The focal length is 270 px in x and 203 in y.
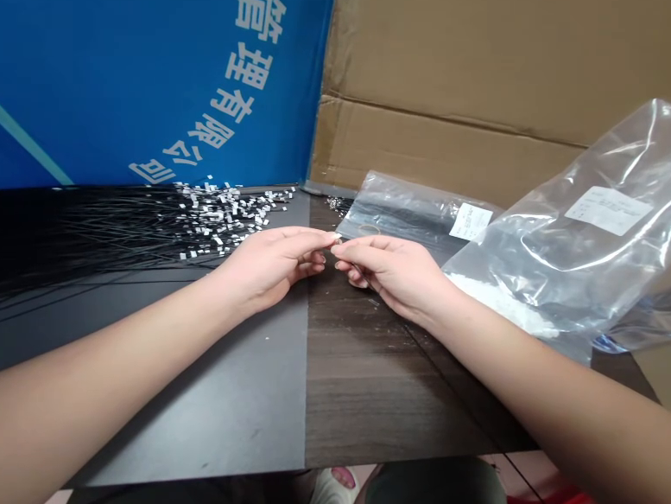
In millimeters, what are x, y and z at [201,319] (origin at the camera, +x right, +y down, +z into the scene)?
(-103, 69, 211)

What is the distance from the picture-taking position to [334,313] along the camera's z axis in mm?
301

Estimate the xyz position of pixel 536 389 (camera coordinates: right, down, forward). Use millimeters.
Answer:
(158, 141, 209)

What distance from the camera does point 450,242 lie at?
407mm

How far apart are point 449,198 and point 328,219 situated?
7.43 inches

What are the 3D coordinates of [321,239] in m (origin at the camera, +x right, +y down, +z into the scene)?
(-0.014, -0.016, 0.268)

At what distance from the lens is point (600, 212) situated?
12.26 inches

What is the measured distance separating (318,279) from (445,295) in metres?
0.153

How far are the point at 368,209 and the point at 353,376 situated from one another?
29.6 cm

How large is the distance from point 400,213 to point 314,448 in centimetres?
36.5

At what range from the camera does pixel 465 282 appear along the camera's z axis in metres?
0.354

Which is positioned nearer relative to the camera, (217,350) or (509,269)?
(217,350)

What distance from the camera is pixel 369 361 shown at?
0.860ft

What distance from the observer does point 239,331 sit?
0.270 metres

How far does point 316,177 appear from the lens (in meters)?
0.442

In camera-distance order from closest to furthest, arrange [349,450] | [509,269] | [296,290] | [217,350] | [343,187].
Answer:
[349,450] < [217,350] < [296,290] < [509,269] < [343,187]

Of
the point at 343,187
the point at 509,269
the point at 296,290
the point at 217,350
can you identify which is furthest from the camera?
the point at 343,187

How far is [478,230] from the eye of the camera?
40.6cm

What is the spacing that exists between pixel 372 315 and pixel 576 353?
0.769ft

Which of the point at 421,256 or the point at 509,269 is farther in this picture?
the point at 509,269

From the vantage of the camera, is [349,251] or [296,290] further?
[296,290]

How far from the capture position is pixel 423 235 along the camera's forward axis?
1.356 feet

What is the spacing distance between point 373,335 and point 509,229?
10.32 inches
